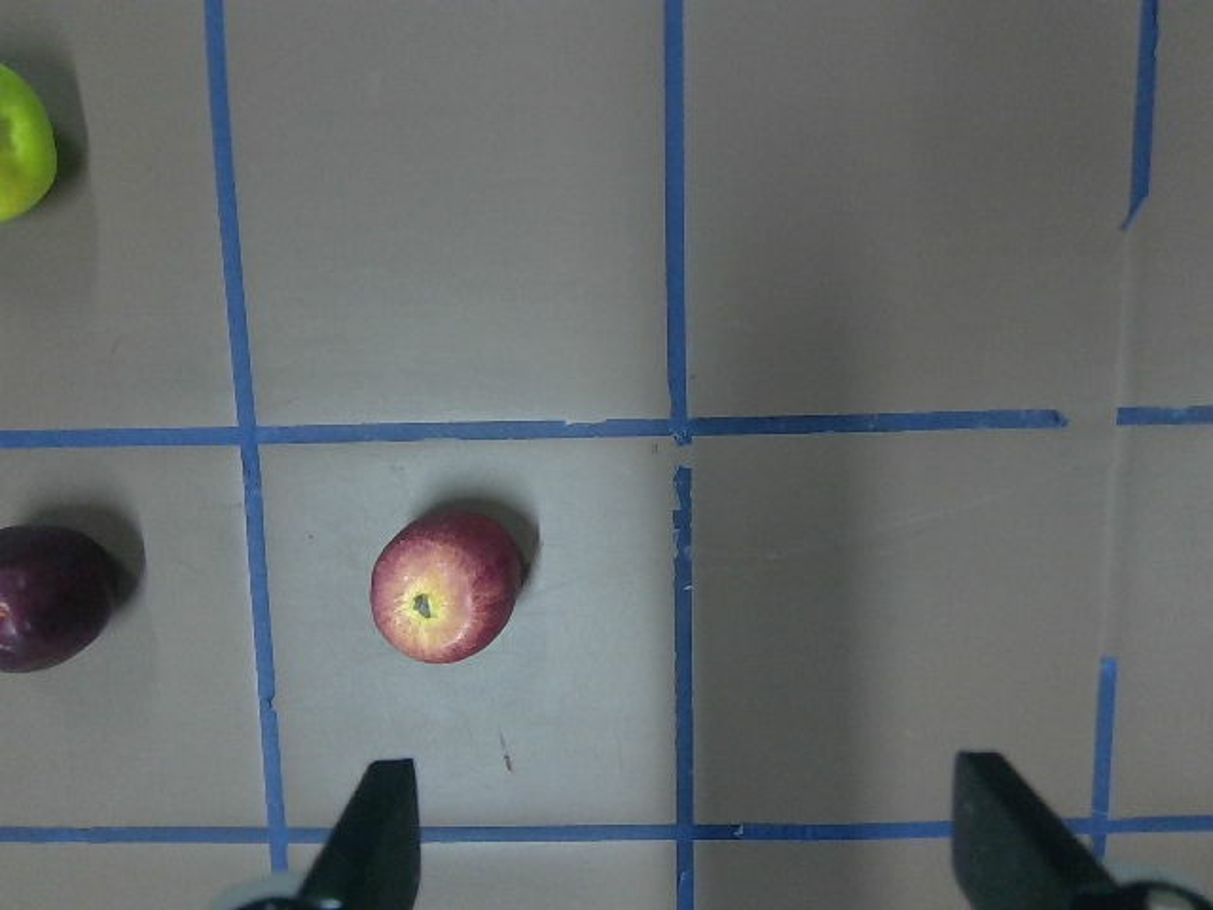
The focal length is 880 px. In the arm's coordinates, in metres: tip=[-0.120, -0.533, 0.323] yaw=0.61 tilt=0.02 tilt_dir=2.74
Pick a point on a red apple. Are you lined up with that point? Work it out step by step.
Red apple: at (446, 588)
Spot straight below the gripper: (646, 506)
Offset right in the image ≈ -0.100 m
Offset up in the image ≈ -0.031 m
Image right, in the arm's axes = (cos(yaw), sin(yaw)) = (cos(0.61), sin(0.61)) = (0.820, 0.573)
Image up, in the arm's axes = (-sin(yaw), cos(yaw)) = (-0.573, 0.820)
Move = offset right × image right + offset up × image up = -0.100 × (0.820, 0.573) + (-0.031) × (-0.573, 0.820) = (-0.064, -0.083) m
Target = tip + move = (-0.120, -0.533) + (-0.064, -0.083) = (-0.184, -0.616) m
Length of the move = √((-0.064)² + (-0.083)²) = 0.105 m
Lined up (within 0.02 m)? 0.105 ≥ 0.02, so no
